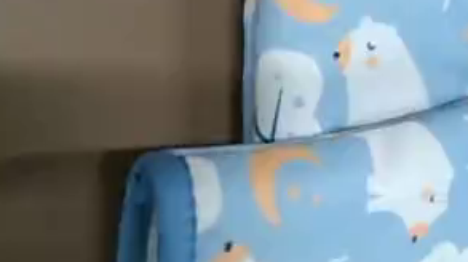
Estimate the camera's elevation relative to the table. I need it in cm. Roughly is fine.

Approx. 17 centimetres

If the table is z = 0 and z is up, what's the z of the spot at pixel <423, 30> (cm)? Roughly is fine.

Approx. 2 centimetres

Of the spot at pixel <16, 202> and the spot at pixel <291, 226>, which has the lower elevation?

The spot at pixel <16, 202>

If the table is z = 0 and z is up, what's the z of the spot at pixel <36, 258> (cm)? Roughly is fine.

Approx. 0 centimetres

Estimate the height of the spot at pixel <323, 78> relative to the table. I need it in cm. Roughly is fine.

Approx. 2 centimetres

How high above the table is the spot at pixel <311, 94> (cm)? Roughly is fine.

Approx. 2 centimetres

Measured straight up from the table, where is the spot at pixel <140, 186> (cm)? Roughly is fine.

Approx. 3 centimetres

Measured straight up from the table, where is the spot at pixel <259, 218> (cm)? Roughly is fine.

Approx. 4 centimetres

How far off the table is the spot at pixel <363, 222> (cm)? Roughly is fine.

Approx. 4 centimetres

